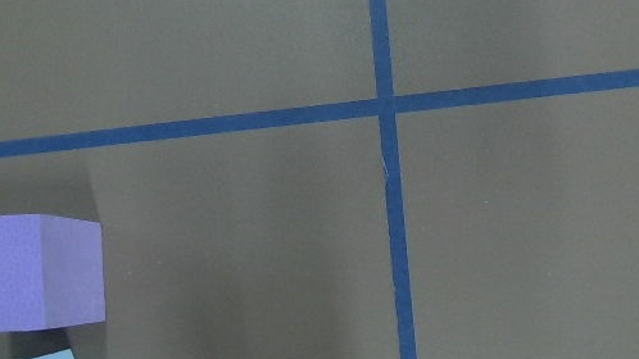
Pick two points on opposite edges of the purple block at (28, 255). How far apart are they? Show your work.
Actual size ≈ 6.0 cm
Opposite edges: (26, 214), (32, 329)
Size in the image = sqrt((32 - 26)^2 + (329 - 214)^2) = 115 px
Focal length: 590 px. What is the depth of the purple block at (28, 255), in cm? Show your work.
Distance = focal length * actual size / size in the image = 590 * 6.0 / 115 = 30.8 cm
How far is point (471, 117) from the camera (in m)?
0.349
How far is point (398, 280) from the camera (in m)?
0.352
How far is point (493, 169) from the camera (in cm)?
34.8
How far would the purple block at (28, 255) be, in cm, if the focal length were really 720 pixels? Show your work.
Distance = focal length * actual size / size in the image = 720 * 6.0 / 115 = 37.6 cm
